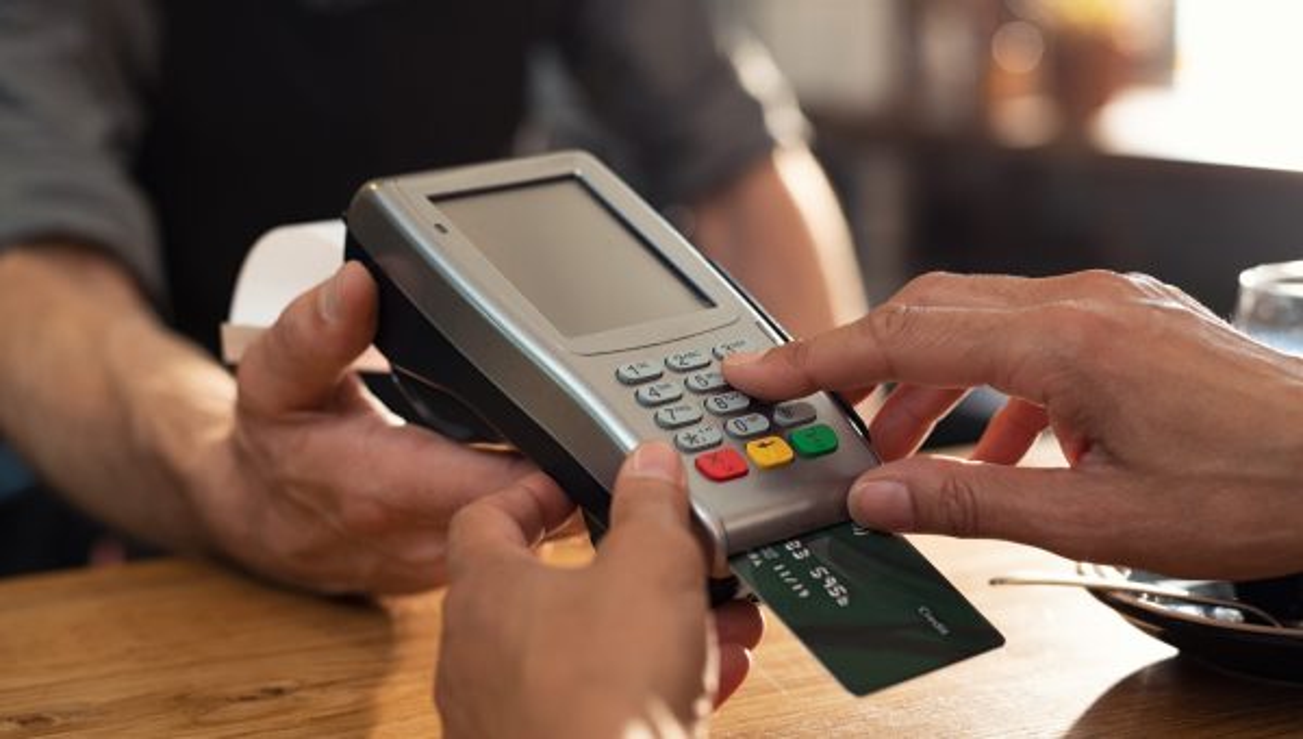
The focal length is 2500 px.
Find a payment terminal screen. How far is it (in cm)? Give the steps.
Pixel: (572, 257)
Edge pixels: (431, 198), (711, 307)
Span in the image = sqrt((711 - 431)^2 + (307 - 198)^2) = 300 px
Physical span: about 11.0 cm
Depth = focal length * physical span / span in the image = 2500 * 11.0 / 300 = 91.7 cm
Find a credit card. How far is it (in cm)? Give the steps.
Pixel: (865, 605)
Edge pixels: (735, 557), (993, 648)
Span in the image = sqrt((993 - 735)^2 + (648 - 557)^2) = 274 px
Physical span: about 8.5 cm
Depth = focal length * physical span / span in the image = 2500 * 8.5 / 274 = 77.6 cm
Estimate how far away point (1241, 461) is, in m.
0.802
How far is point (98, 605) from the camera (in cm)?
99.6
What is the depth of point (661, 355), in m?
0.865
